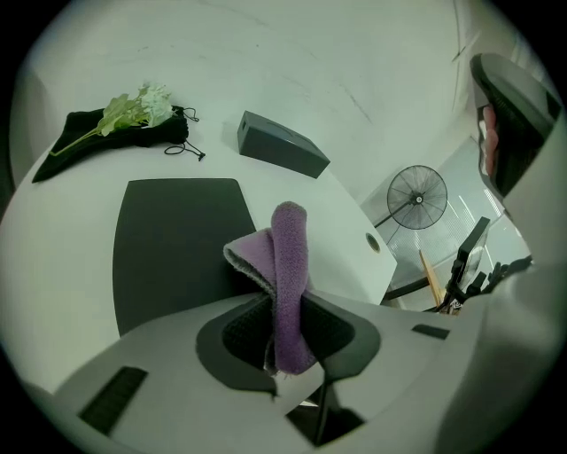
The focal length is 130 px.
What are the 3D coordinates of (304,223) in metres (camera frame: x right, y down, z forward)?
(0.016, -0.002, 0.106)

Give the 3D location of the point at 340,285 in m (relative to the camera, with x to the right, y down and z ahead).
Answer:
(0.092, 0.099, 0.198)

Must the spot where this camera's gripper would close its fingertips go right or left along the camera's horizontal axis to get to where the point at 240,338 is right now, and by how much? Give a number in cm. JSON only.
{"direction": "left", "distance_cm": 3.2}

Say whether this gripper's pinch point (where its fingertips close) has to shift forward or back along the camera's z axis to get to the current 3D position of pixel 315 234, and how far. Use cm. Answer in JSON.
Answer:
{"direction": "forward", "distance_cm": 12.9}

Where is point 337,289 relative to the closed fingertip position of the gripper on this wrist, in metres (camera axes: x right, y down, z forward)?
(0.075, 0.047, 0.080)

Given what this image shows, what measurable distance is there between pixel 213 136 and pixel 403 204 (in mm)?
2112

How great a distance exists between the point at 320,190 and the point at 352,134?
0.526m

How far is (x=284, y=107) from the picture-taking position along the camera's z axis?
0.372 m

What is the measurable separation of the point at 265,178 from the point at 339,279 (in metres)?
0.237

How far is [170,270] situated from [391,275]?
1.551 ft

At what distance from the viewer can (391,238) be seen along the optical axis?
181.7 cm

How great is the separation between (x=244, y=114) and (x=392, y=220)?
2230mm

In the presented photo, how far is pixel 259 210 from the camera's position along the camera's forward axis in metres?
0.204

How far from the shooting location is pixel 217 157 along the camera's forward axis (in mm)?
230

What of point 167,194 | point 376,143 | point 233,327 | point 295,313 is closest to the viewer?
point 233,327

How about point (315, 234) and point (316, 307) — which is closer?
point (316, 307)

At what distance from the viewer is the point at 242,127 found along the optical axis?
11.15 inches

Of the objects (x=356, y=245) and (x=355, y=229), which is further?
(x=355, y=229)

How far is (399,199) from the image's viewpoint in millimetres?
1464

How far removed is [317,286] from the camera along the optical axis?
0.573 feet

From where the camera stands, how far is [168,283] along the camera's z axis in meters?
0.085

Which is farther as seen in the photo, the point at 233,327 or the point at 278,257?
the point at 278,257

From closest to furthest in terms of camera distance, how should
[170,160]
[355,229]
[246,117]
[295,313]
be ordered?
1. [295,313]
2. [170,160]
3. [246,117]
4. [355,229]

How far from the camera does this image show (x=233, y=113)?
1.069ft

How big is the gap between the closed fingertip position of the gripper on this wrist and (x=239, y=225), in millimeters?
89

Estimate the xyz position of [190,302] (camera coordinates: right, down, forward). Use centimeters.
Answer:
(-7.6, 6.3, 8.6)

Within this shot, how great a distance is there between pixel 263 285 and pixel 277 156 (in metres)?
0.299
